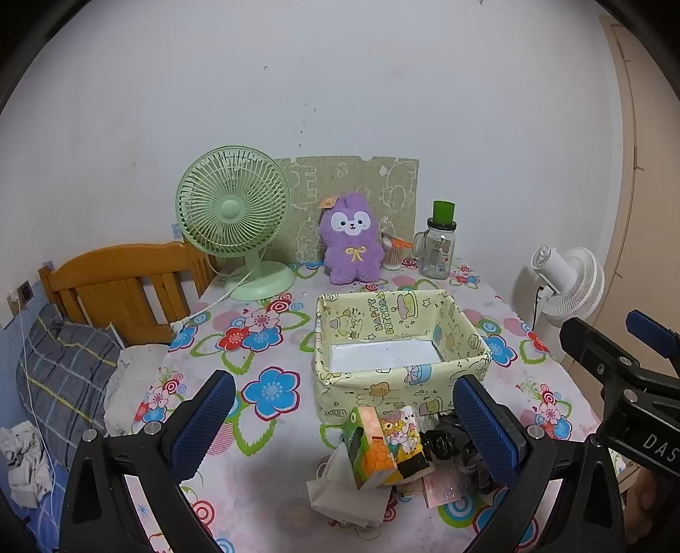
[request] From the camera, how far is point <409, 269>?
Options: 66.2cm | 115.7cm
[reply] 66.2cm
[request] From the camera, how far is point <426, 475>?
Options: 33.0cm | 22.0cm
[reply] 22.0cm
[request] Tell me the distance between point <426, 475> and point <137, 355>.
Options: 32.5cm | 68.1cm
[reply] 68.1cm
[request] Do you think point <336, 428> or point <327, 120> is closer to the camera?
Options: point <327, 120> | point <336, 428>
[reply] point <336, 428>
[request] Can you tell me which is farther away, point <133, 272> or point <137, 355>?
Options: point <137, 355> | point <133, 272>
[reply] point <133, 272>
